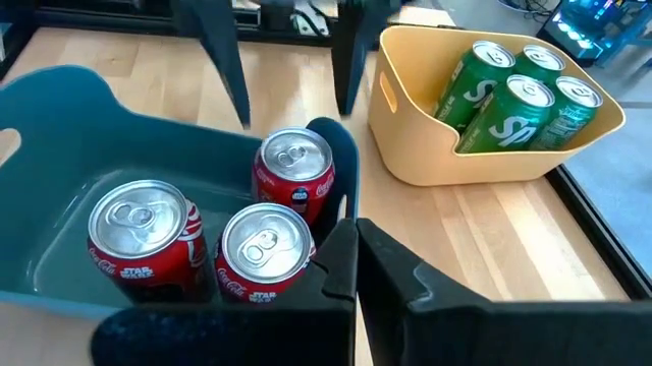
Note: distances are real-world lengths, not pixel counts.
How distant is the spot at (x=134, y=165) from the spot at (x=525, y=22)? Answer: The distance is about 345.9 centimetres.
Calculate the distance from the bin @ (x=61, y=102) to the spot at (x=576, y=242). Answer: Looks like 56.8 centimetres.
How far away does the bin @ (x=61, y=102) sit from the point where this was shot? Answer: It's 27.4 centimetres away.
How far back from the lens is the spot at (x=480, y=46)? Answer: I'd say 40.8 centimetres.
